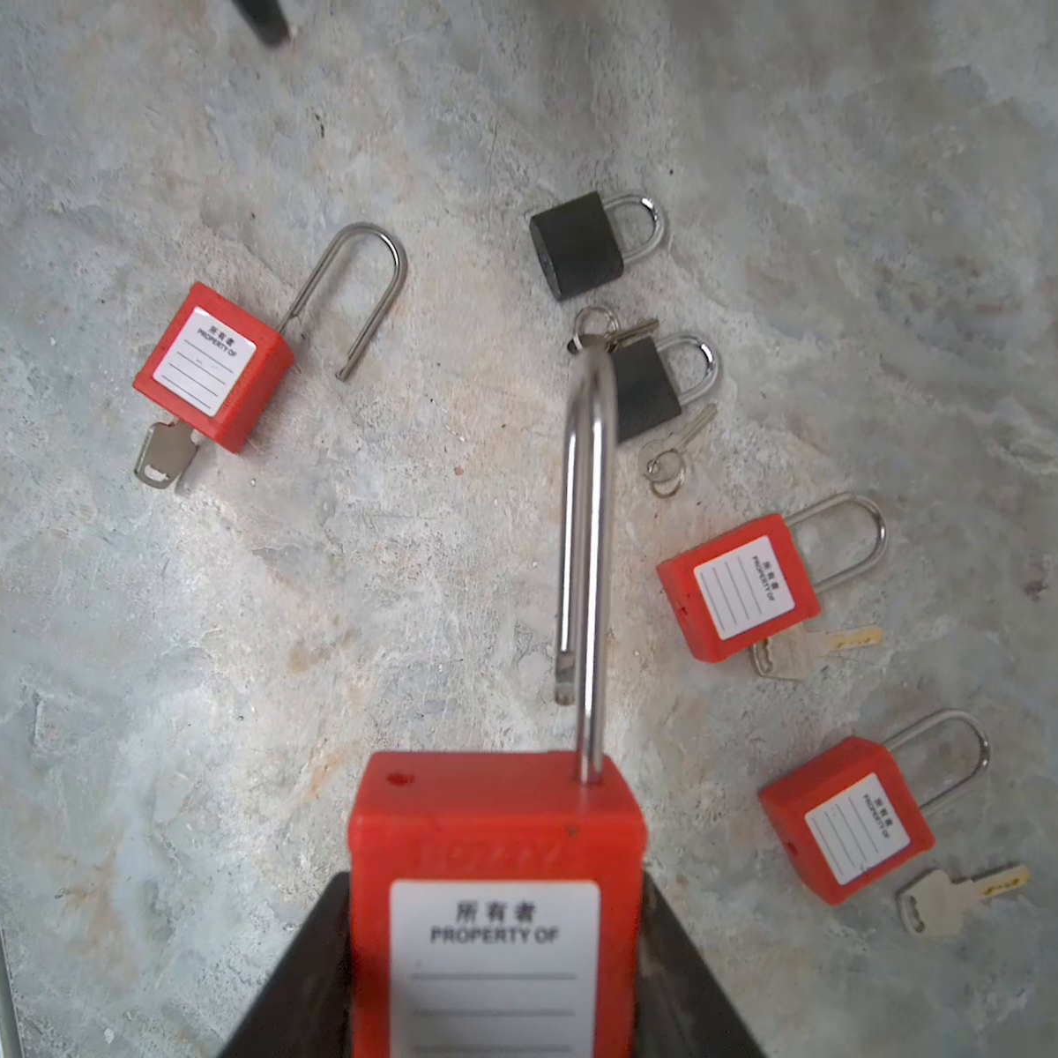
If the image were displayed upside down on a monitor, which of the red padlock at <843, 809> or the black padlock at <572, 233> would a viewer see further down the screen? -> The black padlock.
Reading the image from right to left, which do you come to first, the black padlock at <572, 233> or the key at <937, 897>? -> The key.
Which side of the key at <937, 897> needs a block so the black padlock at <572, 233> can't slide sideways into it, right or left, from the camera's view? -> Left.
